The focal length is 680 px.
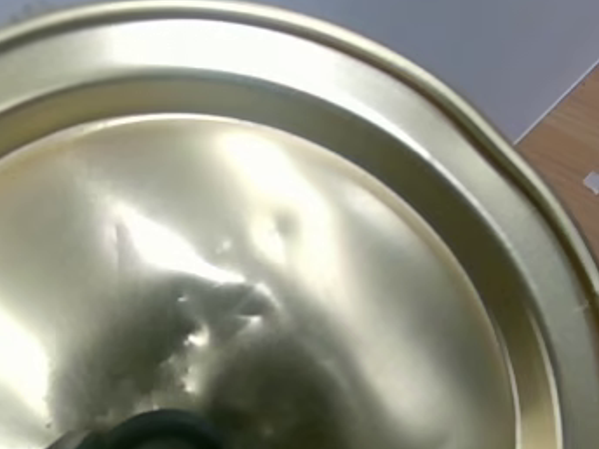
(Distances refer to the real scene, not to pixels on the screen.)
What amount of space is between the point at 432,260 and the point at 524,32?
1.137 feet

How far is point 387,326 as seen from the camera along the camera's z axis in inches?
5.85

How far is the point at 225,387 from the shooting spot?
0.144 meters

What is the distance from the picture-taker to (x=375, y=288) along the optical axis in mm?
149

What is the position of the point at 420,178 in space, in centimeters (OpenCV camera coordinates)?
(2.5, -0.9, 14.8)

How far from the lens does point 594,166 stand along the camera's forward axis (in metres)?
0.506

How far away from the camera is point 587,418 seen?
0.142 m

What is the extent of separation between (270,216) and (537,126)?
439 millimetres

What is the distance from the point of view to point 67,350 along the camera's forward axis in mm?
143

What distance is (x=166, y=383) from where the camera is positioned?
14.3 centimetres

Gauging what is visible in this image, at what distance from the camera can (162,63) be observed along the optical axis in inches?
5.63

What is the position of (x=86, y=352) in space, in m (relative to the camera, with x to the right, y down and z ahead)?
(-0.047, 0.028, 0.143)

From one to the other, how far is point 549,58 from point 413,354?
40.3 cm

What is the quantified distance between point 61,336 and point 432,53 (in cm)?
30.9

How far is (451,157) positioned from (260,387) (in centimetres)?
6.3

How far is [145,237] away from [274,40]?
5.0cm

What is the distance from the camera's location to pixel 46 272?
0.473 feet

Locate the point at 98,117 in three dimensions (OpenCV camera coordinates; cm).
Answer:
(-4.4, -2.3, 14.8)
